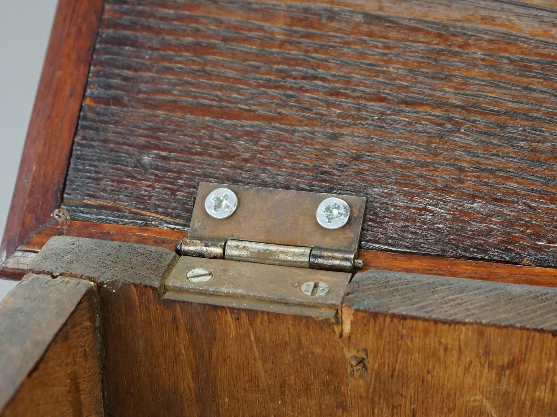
What is the maximum extent of the brass hinge, in cm?
Answer: The actual length of the brass hinge is close to 3.7 centimetres.
The hinge pin barrel — real length, in cm?
Answer: The estimated length of the hinge pin barrel is 3.8 centimetres.
What distance separates the brass hinge at (266, 244) from the hinge pin barrel at (269, 253), in cm?
Answer: The real-world distance between the brass hinge at (266, 244) and the hinge pin barrel at (269, 253) is approximately 0.3 centimetres.
